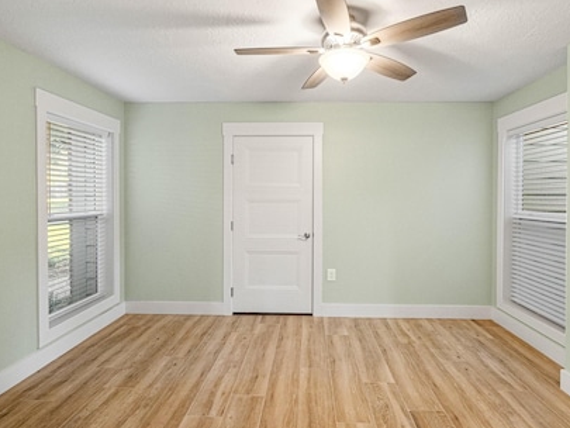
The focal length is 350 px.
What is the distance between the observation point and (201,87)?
3.26m

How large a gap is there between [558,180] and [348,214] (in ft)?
6.12

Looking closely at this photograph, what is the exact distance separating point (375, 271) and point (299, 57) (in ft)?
7.73

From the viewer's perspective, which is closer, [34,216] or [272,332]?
[34,216]

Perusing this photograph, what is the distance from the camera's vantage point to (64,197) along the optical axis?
122 inches

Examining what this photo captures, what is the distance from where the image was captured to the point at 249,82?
10.1 feet

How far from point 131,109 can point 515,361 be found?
14.1ft

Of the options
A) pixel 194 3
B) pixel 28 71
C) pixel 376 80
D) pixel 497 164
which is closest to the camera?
pixel 194 3

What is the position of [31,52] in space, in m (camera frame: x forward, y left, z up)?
(2.51, 1.78, 1.14)

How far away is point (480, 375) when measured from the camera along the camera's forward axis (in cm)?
255

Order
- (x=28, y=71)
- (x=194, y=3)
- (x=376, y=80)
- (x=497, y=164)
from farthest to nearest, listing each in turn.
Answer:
(x=497, y=164), (x=376, y=80), (x=28, y=71), (x=194, y=3)

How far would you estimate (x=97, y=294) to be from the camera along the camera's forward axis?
12.0 feet

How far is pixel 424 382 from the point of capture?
8.09ft

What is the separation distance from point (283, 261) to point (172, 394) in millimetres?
1800

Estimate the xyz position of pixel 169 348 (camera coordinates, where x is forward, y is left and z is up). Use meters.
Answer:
(3.07, 0.96, -1.12)

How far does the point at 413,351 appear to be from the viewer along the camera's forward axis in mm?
2957

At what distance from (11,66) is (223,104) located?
183 centimetres

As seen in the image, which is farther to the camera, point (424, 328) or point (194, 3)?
point (424, 328)

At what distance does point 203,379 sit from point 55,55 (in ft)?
8.30

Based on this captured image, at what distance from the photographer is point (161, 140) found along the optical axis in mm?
3875

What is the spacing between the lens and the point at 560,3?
5.63 feet

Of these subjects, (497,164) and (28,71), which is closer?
(28,71)

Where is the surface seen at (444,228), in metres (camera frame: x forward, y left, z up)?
(3.75, -1.72, -0.15)
